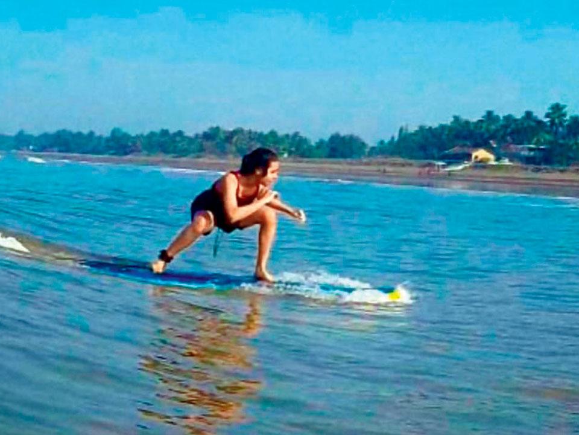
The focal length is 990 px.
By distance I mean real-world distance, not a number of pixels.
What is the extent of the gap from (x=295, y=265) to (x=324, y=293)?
9.44ft

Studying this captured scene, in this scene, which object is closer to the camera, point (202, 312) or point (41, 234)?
point (202, 312)

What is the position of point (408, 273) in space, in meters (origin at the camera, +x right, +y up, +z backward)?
(1.26, -0.60, -10.56)

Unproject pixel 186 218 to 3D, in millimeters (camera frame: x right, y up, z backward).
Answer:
(-1904, -17, -18275)

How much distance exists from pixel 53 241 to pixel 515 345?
6010 millimetres

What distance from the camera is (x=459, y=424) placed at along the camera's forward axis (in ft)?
13.6

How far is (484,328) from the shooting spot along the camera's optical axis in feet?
22.7

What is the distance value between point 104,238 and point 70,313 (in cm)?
678

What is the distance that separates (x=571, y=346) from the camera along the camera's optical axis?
6.38 metres

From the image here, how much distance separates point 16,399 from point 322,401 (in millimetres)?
1364

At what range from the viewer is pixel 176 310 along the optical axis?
6.52 meters

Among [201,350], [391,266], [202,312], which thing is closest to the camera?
[201,350]

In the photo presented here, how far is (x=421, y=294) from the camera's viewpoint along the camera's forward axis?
8698mm

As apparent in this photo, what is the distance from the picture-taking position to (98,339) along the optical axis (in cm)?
496

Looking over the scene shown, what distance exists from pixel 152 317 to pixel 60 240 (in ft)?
17.7

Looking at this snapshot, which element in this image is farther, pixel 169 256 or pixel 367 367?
pixel 169 256

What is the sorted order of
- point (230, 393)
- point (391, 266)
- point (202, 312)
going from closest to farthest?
point (230, 393), point (202, 312), point (391, 266)

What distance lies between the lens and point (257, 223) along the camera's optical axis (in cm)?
849

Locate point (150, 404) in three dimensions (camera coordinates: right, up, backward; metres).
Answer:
(-0.53, -0.71, -3.80)

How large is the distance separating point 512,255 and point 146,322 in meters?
8.83

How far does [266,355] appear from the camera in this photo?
5208 mm

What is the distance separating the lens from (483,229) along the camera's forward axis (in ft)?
65.2

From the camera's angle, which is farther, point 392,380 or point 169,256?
point 169,256
